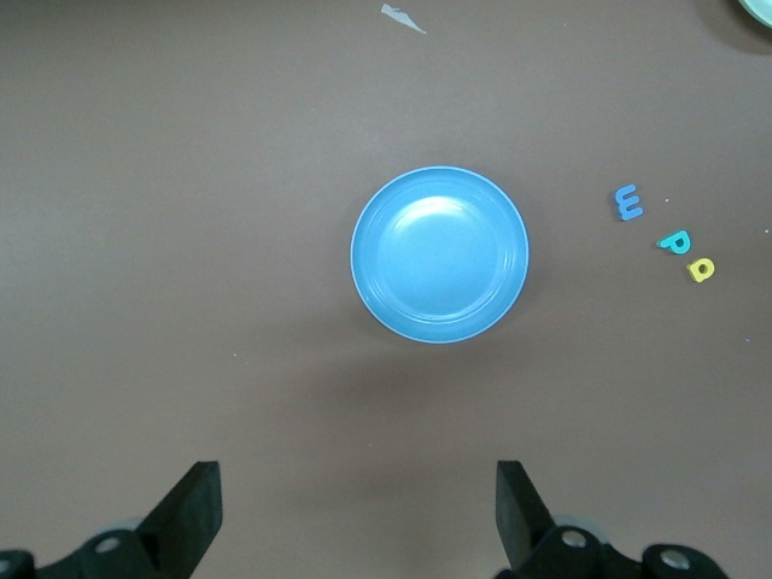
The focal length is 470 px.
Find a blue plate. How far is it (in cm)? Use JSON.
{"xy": [440, 240], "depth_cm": 53.4}
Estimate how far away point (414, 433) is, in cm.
58.3
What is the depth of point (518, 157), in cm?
52.3
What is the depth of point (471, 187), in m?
0.515
